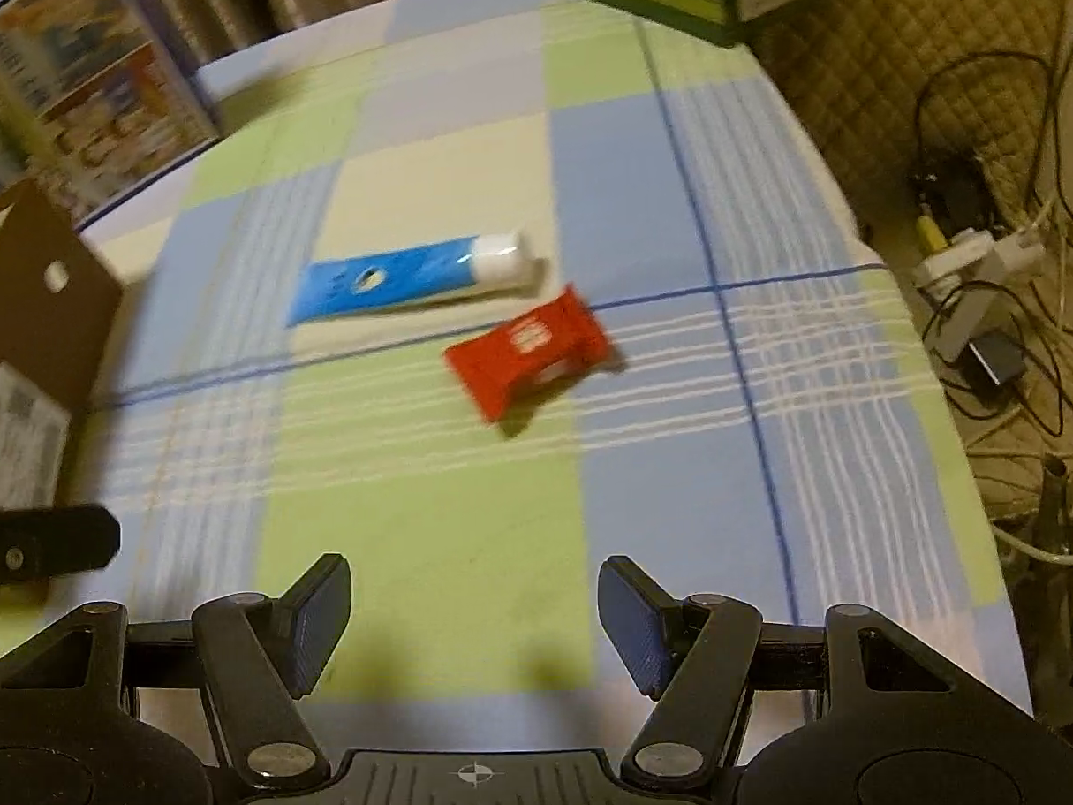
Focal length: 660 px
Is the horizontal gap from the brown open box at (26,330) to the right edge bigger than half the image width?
yes
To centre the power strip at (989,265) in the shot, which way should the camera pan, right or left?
right
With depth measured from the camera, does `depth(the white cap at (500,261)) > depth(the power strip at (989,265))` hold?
no
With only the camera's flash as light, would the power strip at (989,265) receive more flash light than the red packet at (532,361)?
no
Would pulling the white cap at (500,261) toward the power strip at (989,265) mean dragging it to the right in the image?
yes
